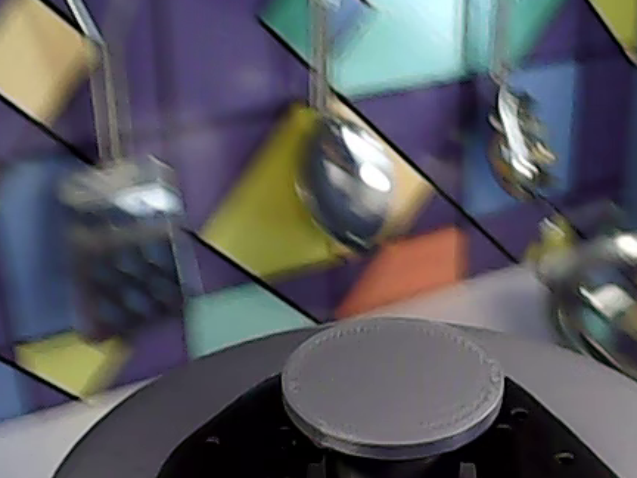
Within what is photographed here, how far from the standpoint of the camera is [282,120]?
0.308 meters

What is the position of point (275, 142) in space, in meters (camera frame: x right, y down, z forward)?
(-0.014, -0.031, 0.310)

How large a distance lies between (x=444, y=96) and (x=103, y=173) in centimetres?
12.2

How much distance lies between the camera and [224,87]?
29.4cm

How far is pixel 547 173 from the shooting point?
349 mm

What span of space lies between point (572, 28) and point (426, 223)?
9.1 cm

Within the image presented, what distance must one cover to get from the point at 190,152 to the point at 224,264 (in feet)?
0.135

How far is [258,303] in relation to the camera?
1.077 ft

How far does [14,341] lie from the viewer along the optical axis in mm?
294

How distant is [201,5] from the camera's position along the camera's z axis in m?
0.281

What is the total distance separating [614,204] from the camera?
400 mm

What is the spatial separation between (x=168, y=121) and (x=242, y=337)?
0.266ft

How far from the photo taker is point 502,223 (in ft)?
1.212

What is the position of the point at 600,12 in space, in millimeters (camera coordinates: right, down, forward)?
(106, -85, 354)

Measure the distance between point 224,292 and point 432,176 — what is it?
0.280ft

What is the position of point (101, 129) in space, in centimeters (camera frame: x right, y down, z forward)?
(-6.3, -3.2, 28.1)

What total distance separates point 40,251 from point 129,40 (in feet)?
0.223

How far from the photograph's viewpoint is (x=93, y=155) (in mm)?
283
